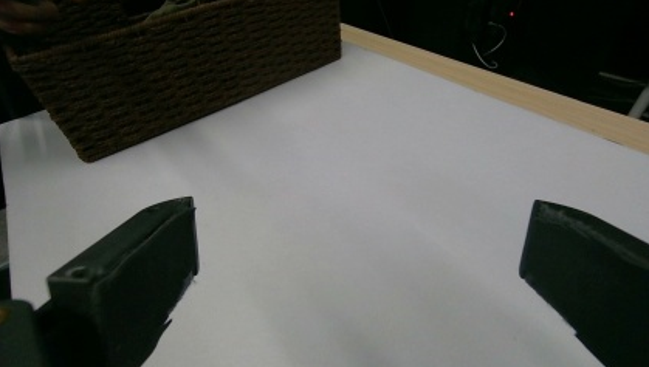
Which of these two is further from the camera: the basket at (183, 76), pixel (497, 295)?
Ranking the basket at (183, 76) and pixel (497, 295) by depth, the farther comes out as the basket at (183, 76).

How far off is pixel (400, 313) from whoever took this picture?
The estimated depth of pixel (400, 313) from the camera is 22.5 cm.

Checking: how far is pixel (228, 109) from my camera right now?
The estimated depth of pixel (228, 109) from the camera is 44.3 cm.

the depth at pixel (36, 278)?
In camera coordinates, pixel (36, 278) has a depth of 27.5 cm.

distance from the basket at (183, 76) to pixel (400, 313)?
Straight-line distance, the basket at (183, 76) to pixel (400, 313): 34.7 cm.

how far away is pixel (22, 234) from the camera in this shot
The range from the camera to pixel (22, 234) is 31.2 cm.

